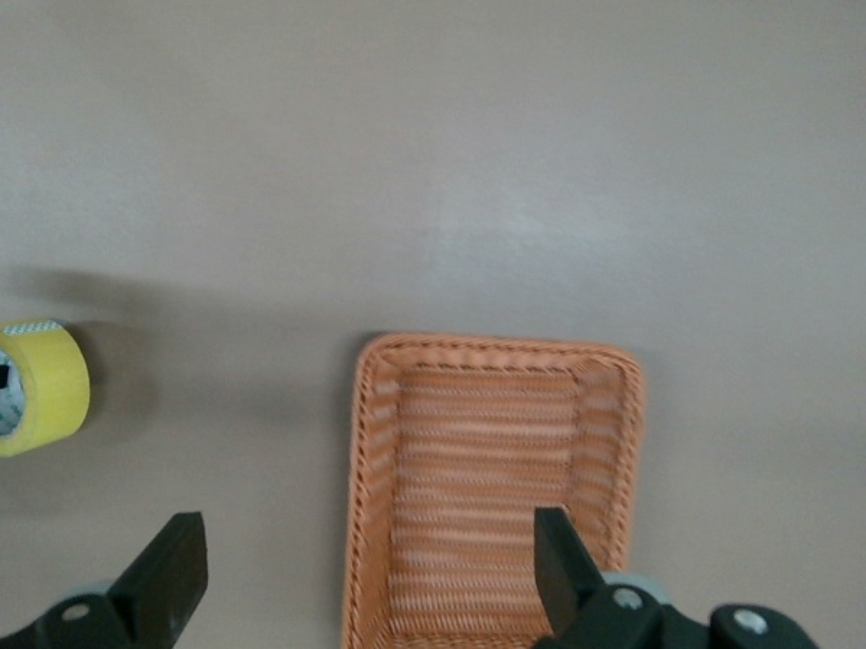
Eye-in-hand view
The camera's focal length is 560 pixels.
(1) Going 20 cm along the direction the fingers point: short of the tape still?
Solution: Yes.
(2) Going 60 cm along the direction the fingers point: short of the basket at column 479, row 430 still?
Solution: No.
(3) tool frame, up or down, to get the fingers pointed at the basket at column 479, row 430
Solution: down
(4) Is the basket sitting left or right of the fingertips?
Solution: right
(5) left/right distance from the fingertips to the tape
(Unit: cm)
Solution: left 29.2
